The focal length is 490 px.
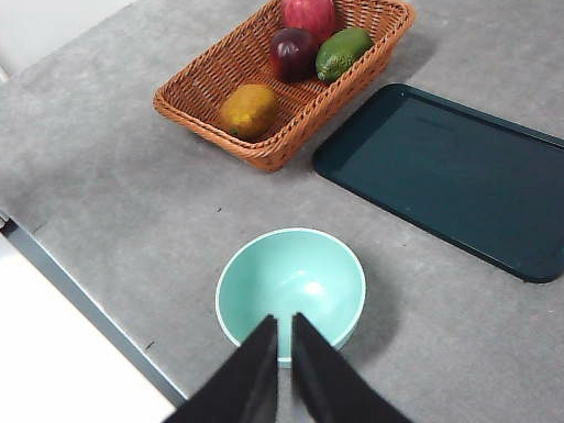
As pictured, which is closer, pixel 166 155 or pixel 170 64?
pixel 166 155

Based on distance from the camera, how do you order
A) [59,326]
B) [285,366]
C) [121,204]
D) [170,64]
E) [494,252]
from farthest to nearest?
1. [170,64]
2. [121,204]
3. [59,326]
4. [494,252]
5. [285,366]

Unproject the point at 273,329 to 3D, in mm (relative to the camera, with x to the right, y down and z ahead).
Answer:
(-2, 27, 114)

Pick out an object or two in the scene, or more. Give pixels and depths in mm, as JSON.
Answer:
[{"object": "green fruit", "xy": [340, 51], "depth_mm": 568}, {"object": "red apple", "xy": [307, 7], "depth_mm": 611}, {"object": "dark red-purple fruit", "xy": [295, 51], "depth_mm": 581}, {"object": "plate", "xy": [466, 175], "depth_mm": 492}]

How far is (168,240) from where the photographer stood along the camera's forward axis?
0.514 meters

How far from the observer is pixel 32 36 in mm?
1395

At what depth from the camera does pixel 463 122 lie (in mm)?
538

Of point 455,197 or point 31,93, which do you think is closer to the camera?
point 455,197

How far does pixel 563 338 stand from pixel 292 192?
275 millimetres

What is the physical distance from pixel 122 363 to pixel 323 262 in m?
0.199

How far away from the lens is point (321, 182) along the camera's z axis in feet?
1.725

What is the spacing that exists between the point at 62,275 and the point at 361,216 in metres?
0.313

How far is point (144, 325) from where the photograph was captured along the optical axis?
456 mm

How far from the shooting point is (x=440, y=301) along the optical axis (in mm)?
419

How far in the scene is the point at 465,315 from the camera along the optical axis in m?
0.407

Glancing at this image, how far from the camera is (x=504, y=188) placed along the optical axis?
0.474m

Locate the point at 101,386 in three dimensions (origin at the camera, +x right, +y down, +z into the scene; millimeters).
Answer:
(-155, 150, 428)

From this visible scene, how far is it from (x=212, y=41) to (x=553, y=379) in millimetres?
610
